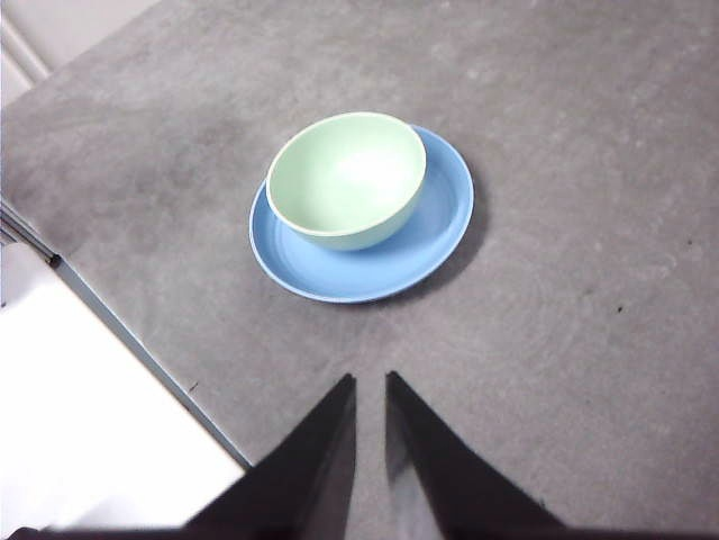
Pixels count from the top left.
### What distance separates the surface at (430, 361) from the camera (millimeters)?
It's about 373 mm away.

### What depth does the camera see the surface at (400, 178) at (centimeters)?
Around 44.4 cm.

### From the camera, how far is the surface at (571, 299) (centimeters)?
Around 37.9 cm.

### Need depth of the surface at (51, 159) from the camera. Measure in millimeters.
Approximately 599 mm.

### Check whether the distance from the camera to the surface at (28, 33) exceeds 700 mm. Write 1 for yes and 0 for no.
1

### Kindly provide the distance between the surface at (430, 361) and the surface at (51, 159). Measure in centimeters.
The distance is about 51.5 cm.

